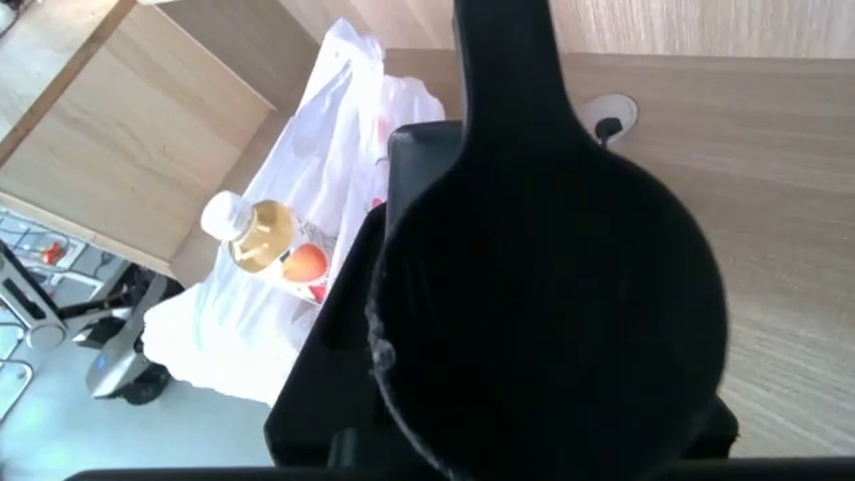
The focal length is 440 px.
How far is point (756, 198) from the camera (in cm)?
33.8
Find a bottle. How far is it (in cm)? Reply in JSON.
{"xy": [281, 247], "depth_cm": 38.7}
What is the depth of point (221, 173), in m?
0.753
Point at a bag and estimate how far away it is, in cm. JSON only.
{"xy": [227, 332], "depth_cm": 45.8}
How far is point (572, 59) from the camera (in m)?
0.495
